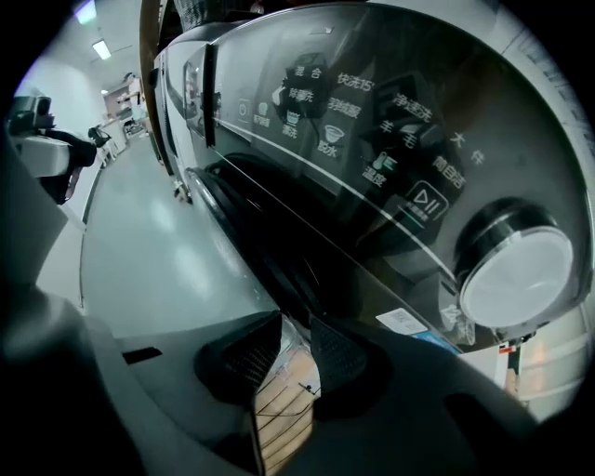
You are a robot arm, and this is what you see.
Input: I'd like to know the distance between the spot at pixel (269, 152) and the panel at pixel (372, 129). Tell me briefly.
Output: Straight line: 7.4cm.
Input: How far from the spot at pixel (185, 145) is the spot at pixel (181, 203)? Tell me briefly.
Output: roughly 67.4cm
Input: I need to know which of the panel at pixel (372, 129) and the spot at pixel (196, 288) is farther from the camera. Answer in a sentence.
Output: The more distant is the spot at pixel (196, 288).
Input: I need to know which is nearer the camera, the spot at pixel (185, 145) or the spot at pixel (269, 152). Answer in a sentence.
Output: The spot at pixel (269, 152) is closer.
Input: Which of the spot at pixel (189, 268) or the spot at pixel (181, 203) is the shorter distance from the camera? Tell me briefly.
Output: the spot at pixel (189, 268)
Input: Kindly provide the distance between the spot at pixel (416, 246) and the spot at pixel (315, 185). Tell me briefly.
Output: Close to 6.9cm.
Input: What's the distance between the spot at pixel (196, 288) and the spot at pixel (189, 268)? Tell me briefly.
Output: ~14.5cm
